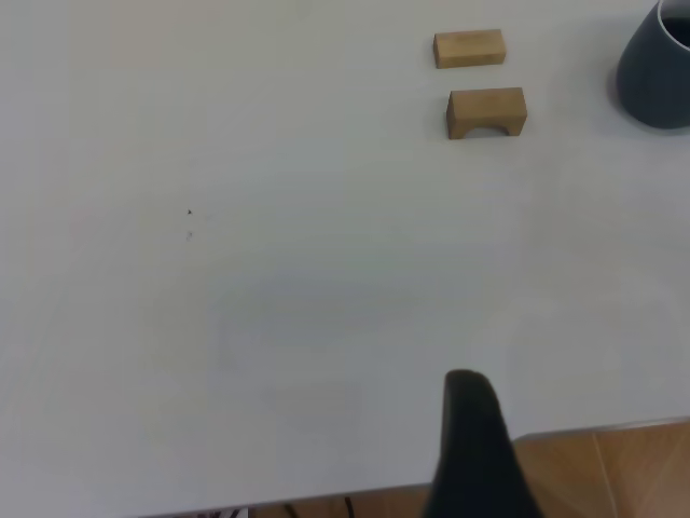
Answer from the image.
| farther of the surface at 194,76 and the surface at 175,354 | the surface at 194,76 |
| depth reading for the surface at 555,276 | 51.5 centimeters |
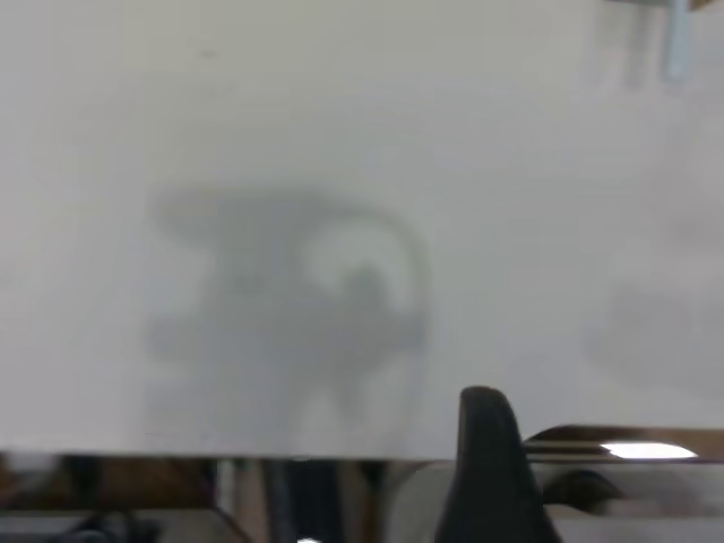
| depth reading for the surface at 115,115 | 40.0 centimeters |
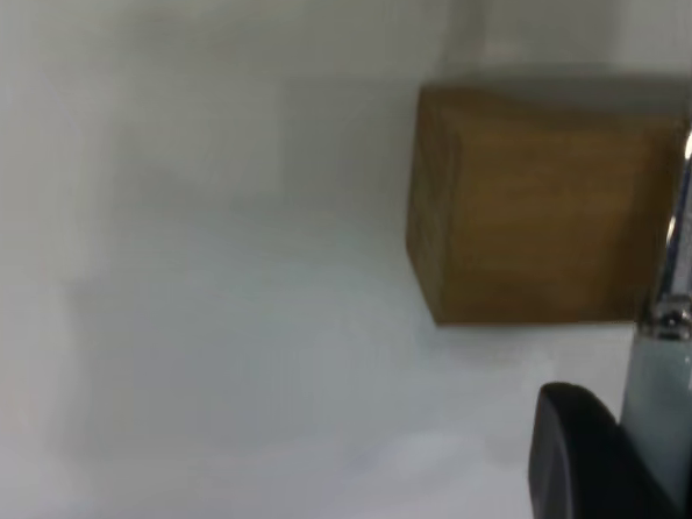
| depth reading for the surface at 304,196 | 13.5 centimeters |
